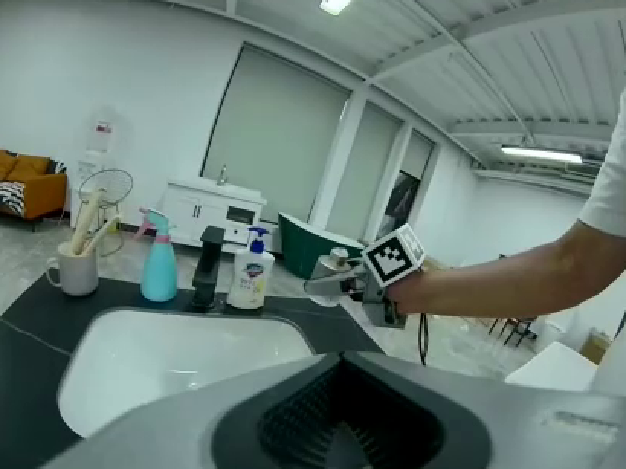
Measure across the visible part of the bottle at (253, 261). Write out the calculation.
Real size: about 19.5 cm
Edge pixels: (242, 307), (262, 228)
Apparent size = sqrt((262 - 242)^2 + (307 - 228)^2) = 81 px
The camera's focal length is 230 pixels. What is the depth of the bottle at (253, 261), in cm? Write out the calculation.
Depth = focal length * real size / apparent size = 230 * 19.5 / 81 = 55.4 cm
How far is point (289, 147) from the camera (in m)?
2.868
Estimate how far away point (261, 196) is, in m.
2.909
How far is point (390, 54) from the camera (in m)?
2.282
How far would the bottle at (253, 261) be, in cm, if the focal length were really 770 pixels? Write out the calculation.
Depth = focal length * real size / apparent size = 770 * 19.5 / 81 = 185.4 cm
